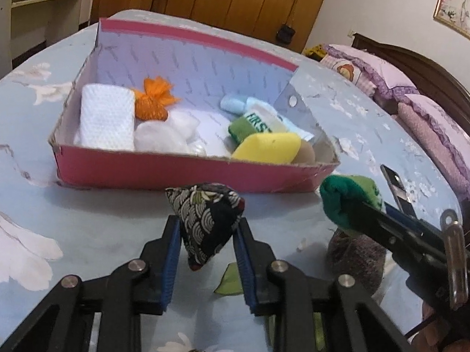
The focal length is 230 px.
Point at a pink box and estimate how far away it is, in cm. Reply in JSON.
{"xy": [205, 67], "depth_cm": 27.7}
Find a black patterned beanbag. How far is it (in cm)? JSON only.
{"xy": [209, 209], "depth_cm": 10.6}
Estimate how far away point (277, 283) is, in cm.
7.1
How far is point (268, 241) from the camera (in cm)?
18.4
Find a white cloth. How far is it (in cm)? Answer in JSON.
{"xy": [107, 112], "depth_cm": 17.2}
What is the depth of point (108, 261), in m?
0.13
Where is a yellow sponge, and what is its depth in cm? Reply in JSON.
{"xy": [276, 148], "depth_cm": 18.8}
